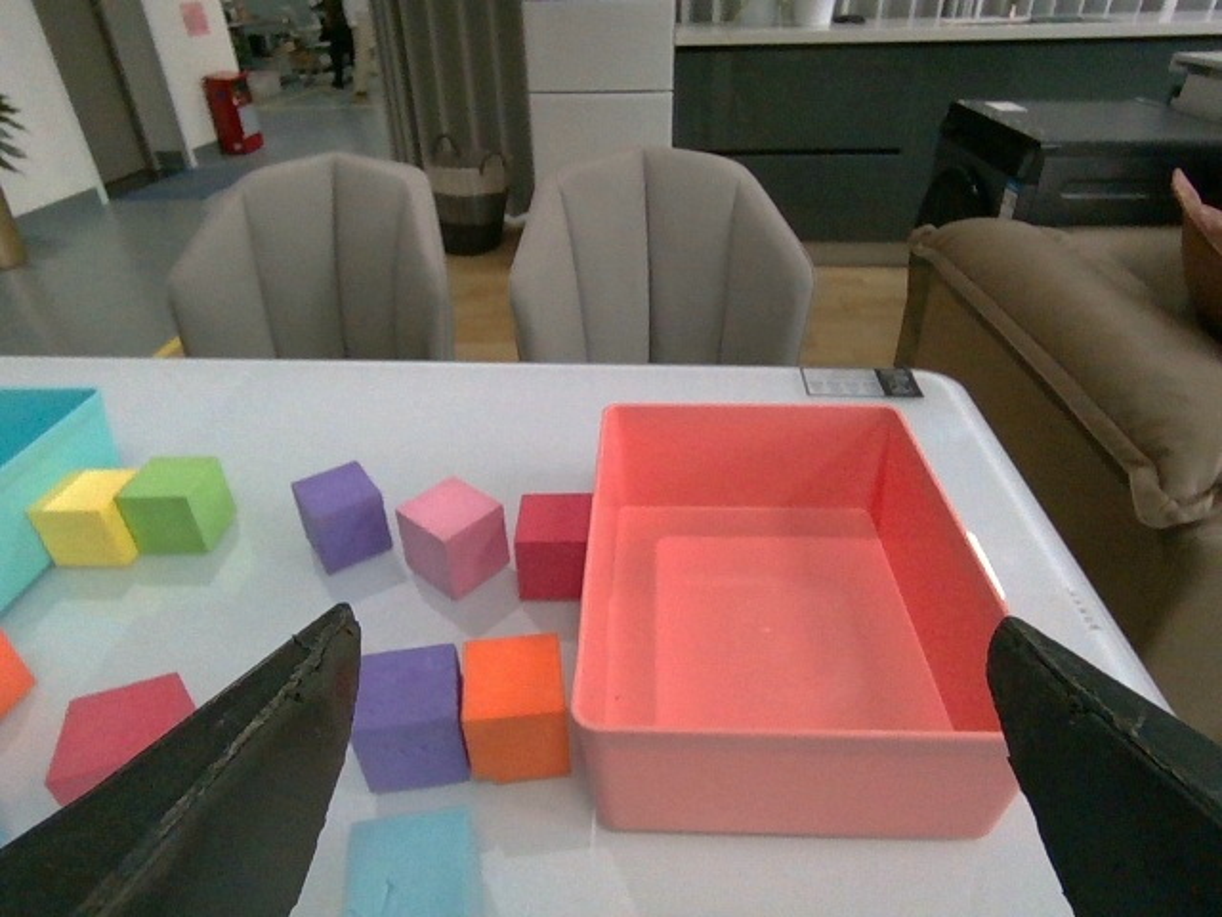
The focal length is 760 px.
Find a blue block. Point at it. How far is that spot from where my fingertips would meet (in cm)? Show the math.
Where the fingertips would meet: pixel (671, 638), depth ≈ 10.0 cm
Blue block: pixel (413, 864), depth ≈ 36.0 cm
Forward = object depth − fingertip depth = 36.0 − 10.0 = 26.0 cm
Right of the fingertips ≈ -10.3 cm
Down from the fingertips ≈ 16.7 cm
Total distance = √(forward² + right² + down²) = √(26.0² + (-10.3)² + 16.7²) = 32.6 cm
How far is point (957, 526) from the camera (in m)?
0.494
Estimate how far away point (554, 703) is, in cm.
43.3
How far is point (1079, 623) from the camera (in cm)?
57.0
